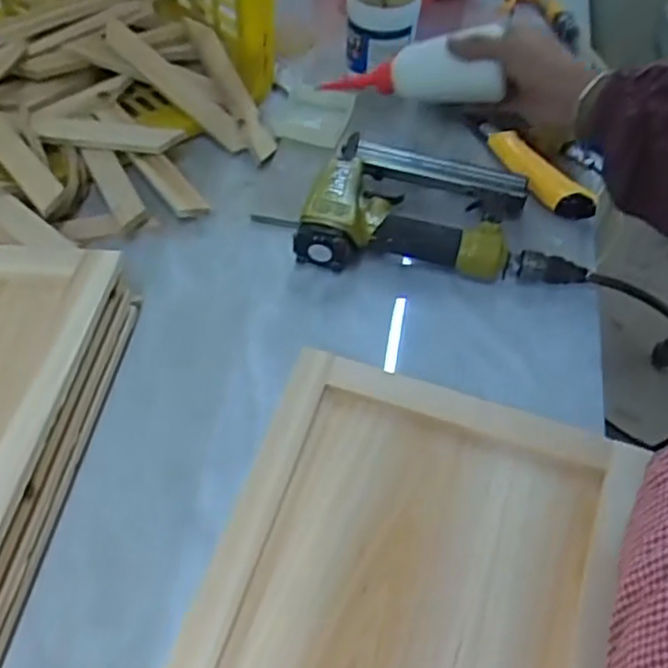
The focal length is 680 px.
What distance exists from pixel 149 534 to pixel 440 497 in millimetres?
193

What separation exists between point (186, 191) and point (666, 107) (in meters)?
0.402

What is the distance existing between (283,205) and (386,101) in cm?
15.0

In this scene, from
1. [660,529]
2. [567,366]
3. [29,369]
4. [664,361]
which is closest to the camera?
[660,529]

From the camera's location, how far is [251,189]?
662 millimetres

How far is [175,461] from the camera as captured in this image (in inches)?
19.03

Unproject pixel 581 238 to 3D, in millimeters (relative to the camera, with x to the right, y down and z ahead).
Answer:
(235, -91, 646)

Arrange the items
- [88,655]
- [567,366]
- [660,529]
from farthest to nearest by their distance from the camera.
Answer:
[567,366], [88,655], [660,529]

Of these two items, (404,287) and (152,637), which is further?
(404,287)

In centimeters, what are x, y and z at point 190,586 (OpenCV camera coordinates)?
(-8.8, 15.5, 42.0)

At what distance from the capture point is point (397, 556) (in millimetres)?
428

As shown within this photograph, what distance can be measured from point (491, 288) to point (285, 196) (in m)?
0.208

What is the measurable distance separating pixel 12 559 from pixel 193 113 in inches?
18.51

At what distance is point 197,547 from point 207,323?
0.660 ft

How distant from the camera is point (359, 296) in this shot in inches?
22.99

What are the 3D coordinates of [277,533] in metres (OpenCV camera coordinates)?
(-0.036, 0.128, 0.437)

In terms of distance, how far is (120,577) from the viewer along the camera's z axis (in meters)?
0.429

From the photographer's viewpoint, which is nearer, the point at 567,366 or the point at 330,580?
the point at 330,580

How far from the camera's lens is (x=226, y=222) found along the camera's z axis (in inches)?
24.96

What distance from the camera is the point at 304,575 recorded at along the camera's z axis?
0.417 metres

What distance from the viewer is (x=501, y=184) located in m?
0.617

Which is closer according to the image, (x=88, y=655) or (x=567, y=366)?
(x=88, y=655)

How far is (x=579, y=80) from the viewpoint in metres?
0.610
